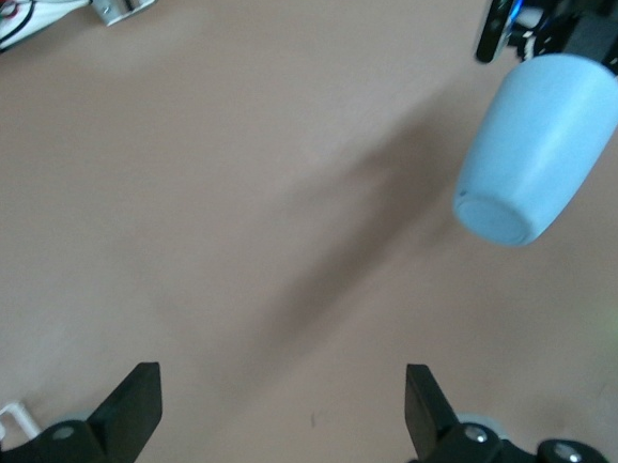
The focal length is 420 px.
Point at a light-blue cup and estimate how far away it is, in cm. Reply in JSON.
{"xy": [554, 116], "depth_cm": 20.6}
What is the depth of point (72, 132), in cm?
58.1
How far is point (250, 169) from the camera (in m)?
0.623
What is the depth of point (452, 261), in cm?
67.0
